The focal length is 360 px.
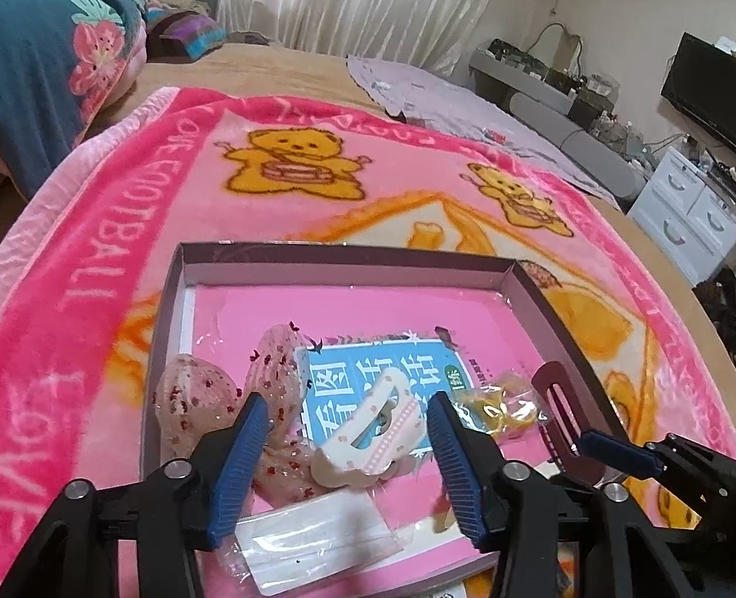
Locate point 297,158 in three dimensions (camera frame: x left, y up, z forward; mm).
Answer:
(88, 182, 432)

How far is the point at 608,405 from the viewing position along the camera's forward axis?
0.226 meters

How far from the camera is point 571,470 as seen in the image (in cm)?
20.4

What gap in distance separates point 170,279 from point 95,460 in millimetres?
120

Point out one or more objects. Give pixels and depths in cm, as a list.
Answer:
- pink fleece bear blanket [73, 305]: 19.9 cm

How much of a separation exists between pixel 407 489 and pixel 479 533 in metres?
0.132

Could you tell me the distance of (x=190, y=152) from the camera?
15.04 inches

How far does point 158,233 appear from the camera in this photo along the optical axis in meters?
0.273

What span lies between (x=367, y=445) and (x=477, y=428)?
0.085 metres

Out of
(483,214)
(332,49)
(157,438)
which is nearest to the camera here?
(157,438)

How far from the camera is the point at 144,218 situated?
0.281 metres

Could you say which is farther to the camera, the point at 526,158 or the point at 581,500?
the point at 526,158

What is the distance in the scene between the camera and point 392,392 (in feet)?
0.633

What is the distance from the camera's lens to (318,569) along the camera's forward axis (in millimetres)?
122

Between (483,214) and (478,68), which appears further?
(478,68)

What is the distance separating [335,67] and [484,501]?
1328mm

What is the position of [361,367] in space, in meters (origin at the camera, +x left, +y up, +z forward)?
(0.004, -0.044, 0.232)

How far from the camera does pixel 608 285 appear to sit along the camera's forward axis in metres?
0.453
